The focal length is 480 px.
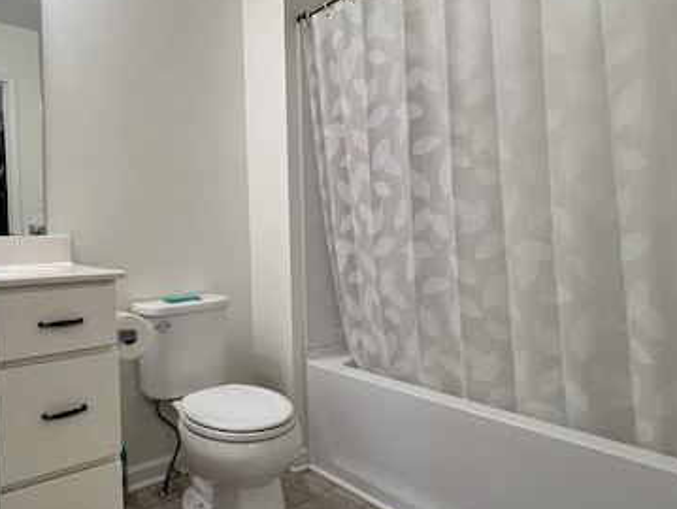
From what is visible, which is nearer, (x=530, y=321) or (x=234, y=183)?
(x=530, y=321)

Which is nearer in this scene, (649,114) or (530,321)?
(649,114)

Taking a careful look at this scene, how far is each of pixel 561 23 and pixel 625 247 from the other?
561 millimetres

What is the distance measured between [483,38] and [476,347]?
89 cm

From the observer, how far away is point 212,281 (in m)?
1.94

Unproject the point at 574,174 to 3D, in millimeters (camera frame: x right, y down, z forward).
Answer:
(547, -196, 1300)

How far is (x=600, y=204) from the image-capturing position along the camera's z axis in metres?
1.28

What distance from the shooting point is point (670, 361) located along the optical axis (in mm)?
1220

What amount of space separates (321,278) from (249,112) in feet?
2.55

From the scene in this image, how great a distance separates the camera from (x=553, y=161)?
1323 mm

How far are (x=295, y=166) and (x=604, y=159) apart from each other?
1042 millimetres

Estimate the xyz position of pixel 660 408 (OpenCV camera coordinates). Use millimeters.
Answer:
(687, 337, 1234)

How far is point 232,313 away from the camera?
201 centimetres

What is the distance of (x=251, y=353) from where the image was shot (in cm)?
207

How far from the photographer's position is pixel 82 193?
156cm

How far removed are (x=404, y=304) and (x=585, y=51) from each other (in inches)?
33.7

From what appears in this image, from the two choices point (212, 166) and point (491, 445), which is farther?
point (212, 166)

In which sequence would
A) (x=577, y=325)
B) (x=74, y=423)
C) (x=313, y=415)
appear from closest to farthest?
(x=74, y=423) < (x=577, y=325) < (x=313, y=415)

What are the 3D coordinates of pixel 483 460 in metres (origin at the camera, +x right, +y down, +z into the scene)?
(0.38, 0.57, 1.45)

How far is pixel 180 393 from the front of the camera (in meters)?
1.66

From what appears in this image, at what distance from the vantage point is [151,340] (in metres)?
1.60

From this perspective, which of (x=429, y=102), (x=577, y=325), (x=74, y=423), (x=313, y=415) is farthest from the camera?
(x=313, y=415)

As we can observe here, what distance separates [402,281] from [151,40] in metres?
1.29
